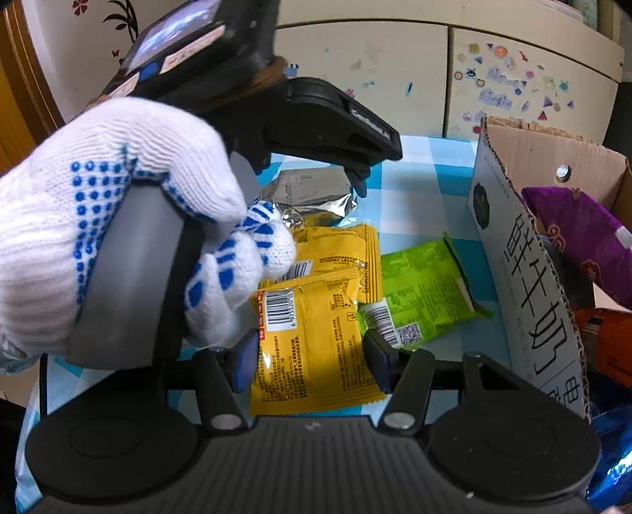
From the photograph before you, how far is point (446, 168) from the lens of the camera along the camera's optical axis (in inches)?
10.47

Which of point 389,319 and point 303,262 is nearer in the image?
point 389,319

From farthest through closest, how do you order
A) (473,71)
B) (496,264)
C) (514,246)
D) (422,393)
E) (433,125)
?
(433,125) → (473,71) → (496,264) → (514,246) → (422,393)

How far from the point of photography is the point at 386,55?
246 mm

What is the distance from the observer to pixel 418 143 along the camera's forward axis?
0.988ft

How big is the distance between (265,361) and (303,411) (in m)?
0.03

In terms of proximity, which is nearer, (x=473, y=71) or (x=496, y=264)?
(x=496, y=264)

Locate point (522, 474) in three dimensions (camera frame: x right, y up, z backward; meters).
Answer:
(0.038, -0.038, -0.032)

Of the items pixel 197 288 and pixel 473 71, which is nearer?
pixel 197 288

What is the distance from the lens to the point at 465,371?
0.07m

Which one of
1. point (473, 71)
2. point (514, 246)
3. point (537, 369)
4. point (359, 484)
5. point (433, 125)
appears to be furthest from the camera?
point (433, 125)

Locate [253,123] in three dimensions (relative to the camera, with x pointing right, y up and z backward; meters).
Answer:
(-0.027, 0.065, -0.122)

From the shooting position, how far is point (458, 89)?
0.26m

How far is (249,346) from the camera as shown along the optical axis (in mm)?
115

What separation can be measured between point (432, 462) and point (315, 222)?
18.9cm

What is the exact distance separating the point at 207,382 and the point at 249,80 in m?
0.10

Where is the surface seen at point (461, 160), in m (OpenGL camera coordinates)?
(0.161, 0.114, -0.274)

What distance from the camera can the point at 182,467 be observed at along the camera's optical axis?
40mm

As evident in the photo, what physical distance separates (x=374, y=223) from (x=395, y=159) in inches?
2.94

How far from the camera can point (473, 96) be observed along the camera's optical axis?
257 millimetres

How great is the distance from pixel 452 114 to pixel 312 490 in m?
0.36

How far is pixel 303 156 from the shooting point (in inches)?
6.54

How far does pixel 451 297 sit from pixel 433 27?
27.1 centimetres
